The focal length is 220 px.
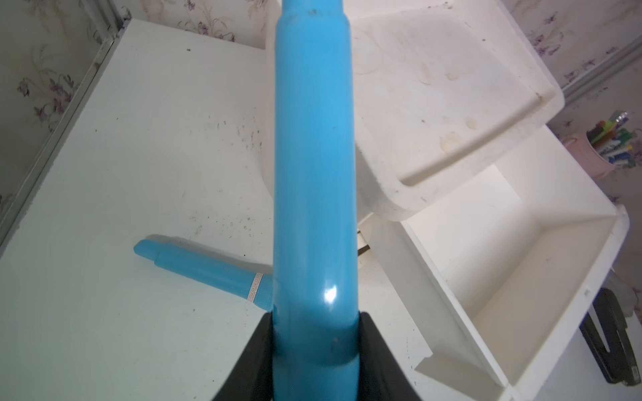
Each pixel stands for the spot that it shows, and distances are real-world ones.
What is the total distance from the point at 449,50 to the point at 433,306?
24.2cm

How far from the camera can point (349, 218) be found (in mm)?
85

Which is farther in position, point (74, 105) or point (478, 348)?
point (74, 105)

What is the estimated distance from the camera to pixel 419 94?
0.20m

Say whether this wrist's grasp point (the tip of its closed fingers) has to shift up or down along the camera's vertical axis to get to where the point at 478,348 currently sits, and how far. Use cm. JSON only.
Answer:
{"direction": "down", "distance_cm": 4.4}

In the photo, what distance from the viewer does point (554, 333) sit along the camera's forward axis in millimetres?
168

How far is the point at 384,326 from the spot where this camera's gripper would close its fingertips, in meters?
0.31

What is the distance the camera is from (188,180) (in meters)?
0.37

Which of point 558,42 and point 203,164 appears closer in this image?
point 203,164

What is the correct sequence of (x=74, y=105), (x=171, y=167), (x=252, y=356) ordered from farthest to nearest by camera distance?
(x=74, y=105) > (x=171, y=167) > (x=252, y=356)

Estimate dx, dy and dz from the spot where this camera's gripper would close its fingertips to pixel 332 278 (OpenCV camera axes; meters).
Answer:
(0.005, -0.025, -0.018)

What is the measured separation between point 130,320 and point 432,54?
45.8cm

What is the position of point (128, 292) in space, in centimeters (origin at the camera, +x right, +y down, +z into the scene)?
(-24.9, 11.6, 29.6)

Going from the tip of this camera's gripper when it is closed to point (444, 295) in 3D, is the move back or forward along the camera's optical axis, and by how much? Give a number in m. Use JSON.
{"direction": "forward", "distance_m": 0.058}

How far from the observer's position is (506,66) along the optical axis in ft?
0.84

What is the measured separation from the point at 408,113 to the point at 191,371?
36.7cm

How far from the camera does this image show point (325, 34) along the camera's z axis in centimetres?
8.6

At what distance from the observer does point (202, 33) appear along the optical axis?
525 millimetres

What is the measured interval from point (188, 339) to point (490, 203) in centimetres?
41.5

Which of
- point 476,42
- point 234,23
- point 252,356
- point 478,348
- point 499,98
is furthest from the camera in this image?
point 234,23

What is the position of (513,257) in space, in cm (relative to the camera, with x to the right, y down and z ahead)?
(22.6, 6.5, 26.0)

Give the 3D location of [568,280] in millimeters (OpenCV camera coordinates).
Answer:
(227, 70, 203)

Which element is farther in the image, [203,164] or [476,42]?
[203,164]

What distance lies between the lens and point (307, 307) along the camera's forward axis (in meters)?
0.08

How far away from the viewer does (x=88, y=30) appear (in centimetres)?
45.0

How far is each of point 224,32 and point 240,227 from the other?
1.465ft

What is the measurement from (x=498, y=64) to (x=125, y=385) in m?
0.55
